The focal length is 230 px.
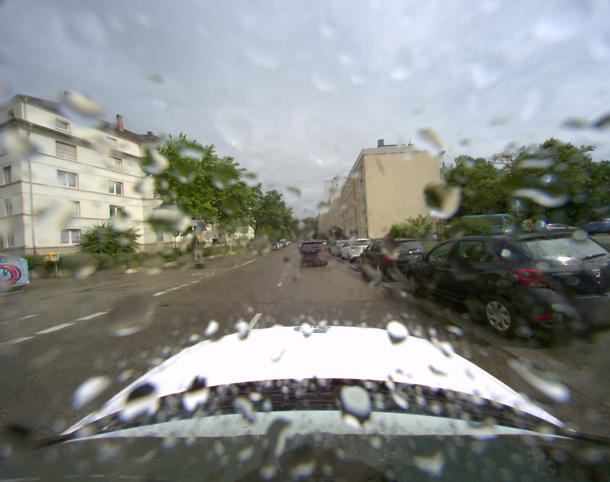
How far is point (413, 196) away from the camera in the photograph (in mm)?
37658

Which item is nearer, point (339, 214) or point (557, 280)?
point (557, 280)

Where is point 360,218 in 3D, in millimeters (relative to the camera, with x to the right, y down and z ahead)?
(9991, -4041, 44378)

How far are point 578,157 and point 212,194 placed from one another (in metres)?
21.2

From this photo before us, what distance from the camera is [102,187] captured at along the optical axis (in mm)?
26972

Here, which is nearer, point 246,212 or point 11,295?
point 11,295

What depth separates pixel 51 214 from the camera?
74.7 ft

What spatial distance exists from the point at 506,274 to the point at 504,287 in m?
0.19

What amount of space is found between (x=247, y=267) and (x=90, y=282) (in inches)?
294

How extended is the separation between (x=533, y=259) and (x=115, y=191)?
124 ft

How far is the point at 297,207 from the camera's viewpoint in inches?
2231

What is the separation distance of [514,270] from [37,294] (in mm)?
14425

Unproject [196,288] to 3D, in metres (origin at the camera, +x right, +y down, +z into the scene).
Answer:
(-3.85, 1.66, 7.80)

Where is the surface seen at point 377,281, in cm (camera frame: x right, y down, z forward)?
(242, 145, 809)

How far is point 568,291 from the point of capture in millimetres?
2990

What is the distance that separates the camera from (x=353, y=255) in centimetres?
1415

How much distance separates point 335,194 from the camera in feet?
247

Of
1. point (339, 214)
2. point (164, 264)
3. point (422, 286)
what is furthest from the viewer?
point (339, 214)

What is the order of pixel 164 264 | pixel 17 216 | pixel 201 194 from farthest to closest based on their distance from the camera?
1. pixel 17 216
2. pixel 201 194
3. pixel 164 264

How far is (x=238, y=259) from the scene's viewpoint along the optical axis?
2255cm

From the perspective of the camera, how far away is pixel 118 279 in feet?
43.5

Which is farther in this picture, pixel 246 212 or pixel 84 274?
pixel 246 212

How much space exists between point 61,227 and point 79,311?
26.4 meters
